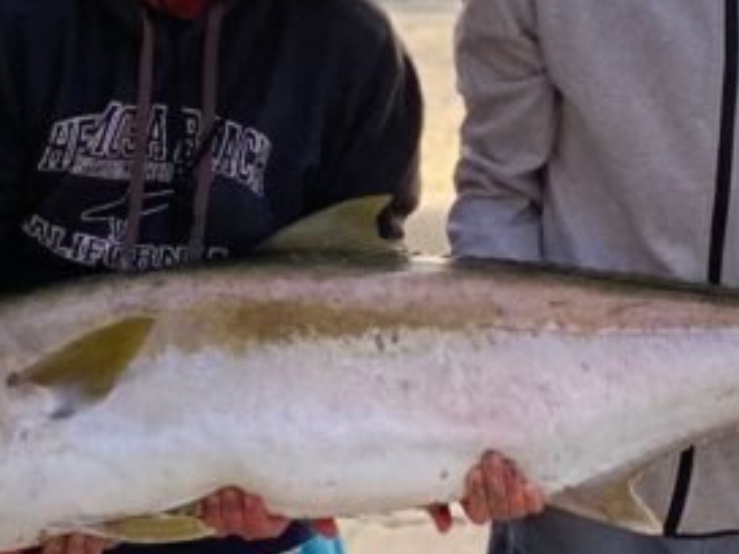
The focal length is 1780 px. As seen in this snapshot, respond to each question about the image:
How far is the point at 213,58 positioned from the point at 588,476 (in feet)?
2.99

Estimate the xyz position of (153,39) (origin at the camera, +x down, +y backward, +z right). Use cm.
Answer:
(-39, -291, -35)

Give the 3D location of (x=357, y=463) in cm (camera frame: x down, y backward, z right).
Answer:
(28, -269, -2)

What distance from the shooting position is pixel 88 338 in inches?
103

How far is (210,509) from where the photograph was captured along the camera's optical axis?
268 centimetres

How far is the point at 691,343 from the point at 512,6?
654mm

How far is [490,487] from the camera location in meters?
2.76

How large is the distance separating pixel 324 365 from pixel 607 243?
697 millimetres

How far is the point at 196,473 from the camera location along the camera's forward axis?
8.64ft

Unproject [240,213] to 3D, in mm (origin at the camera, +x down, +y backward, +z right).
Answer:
(-107, -2975, -215)

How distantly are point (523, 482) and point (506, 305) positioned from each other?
278 millimetres

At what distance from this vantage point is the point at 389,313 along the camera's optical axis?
2758 mm

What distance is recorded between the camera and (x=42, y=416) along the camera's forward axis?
2593 millimetres

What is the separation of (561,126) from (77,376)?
103 centimetres

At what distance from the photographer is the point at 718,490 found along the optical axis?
314cm

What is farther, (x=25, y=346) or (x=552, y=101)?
(x=552, y=101)

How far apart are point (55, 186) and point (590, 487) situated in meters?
1.01

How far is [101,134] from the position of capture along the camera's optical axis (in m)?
2.92

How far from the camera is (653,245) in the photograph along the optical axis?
309 cm

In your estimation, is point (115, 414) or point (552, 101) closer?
point (115, 414)
